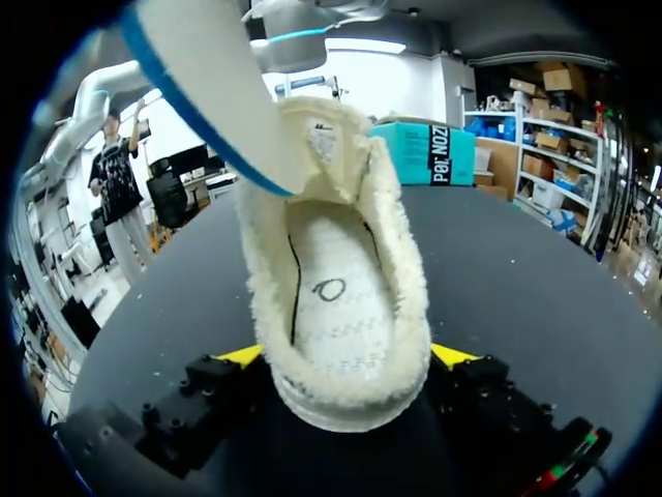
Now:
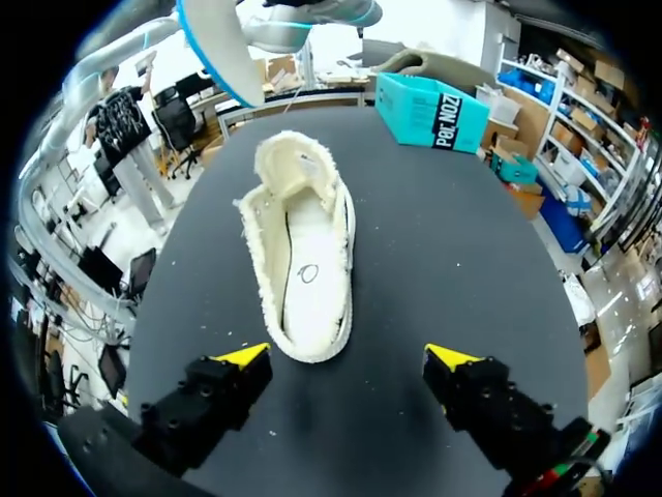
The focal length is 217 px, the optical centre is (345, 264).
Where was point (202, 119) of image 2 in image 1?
[193, 199]
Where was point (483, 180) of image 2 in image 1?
[489, 201]
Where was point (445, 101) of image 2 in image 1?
[435, 133]
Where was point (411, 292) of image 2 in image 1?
[479, 299]
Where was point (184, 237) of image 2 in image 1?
[158, 274]
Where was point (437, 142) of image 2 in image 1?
[434, 178]
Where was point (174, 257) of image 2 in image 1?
[142, 293]
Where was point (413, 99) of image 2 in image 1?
[405, 134]
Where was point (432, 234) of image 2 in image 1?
[469, 243]
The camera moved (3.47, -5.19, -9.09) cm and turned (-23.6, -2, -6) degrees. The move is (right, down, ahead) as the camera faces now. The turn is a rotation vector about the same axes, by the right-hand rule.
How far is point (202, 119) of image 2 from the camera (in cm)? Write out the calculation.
Same point in image 1: (193, 199)
Lens distortion: too large to triangulate
Estimated depth ≈ 172.9 cm
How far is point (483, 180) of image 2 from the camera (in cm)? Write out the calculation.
Same point in image 1: (489, 201)
Lens distortion: too large to triangulate
Estimated depth ≈ 36.7 cm
